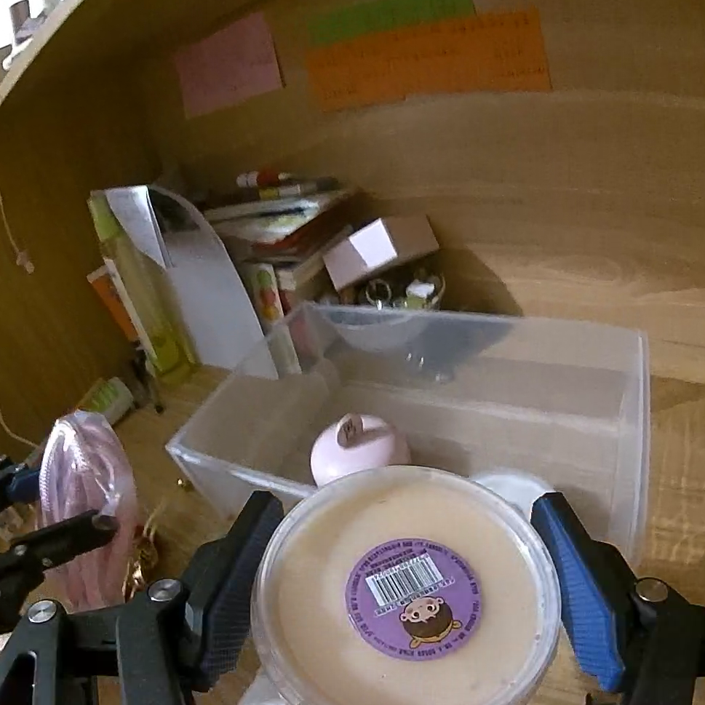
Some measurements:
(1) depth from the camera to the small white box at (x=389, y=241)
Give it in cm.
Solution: 32.9
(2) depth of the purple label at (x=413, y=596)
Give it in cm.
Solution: 8.8
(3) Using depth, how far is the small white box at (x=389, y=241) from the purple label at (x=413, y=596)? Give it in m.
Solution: 0.288
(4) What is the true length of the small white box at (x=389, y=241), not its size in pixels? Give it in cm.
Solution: 9.7
